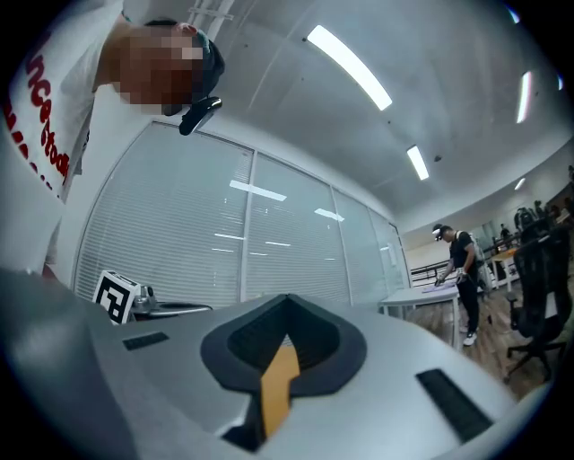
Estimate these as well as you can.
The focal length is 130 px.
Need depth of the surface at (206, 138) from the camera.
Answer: Roughly 0.946m
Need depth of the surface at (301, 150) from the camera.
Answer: Roughly 1.659m
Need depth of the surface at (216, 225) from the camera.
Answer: Roughly 0.799m
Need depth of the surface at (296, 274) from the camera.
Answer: Roughly 0.981m
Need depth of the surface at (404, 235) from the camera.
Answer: Roughly 3.059m
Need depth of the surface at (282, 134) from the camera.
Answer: Roughly 1.564m
